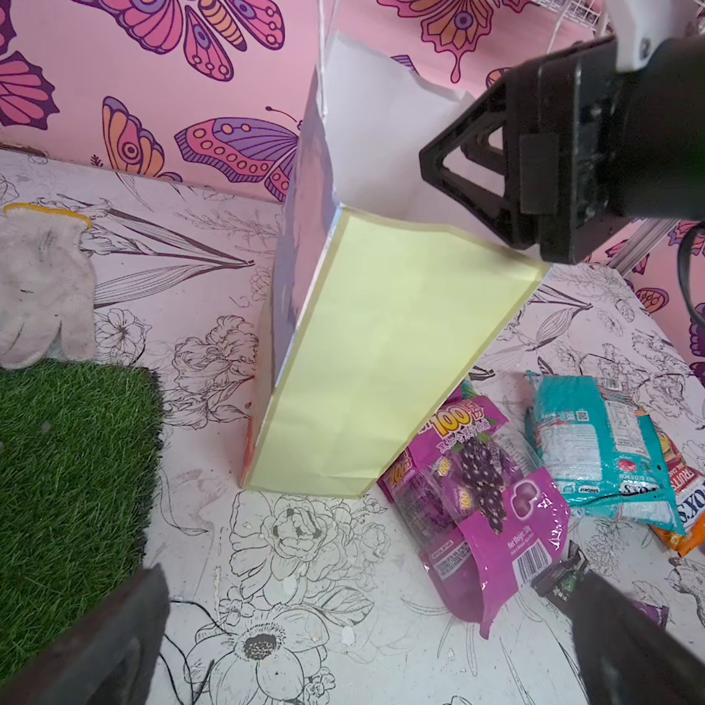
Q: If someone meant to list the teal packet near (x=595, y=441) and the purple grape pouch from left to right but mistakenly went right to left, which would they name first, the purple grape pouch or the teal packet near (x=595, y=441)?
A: The teal packet
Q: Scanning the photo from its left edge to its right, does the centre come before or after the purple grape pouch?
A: Before
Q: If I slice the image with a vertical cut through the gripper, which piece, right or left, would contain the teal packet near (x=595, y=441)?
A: Right
